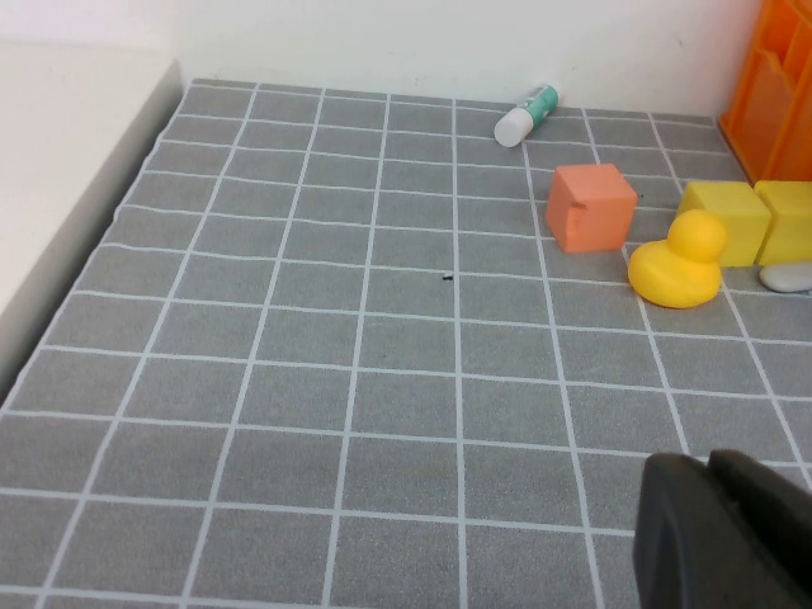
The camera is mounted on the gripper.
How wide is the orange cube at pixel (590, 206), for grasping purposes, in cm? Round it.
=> 6 cm.
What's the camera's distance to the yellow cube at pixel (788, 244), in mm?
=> 462 mm.
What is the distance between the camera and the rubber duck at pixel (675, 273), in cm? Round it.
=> 43 cm.
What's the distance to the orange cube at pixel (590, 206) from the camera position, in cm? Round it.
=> 46 cm.
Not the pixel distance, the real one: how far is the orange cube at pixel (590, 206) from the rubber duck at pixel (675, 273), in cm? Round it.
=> 6 cm.
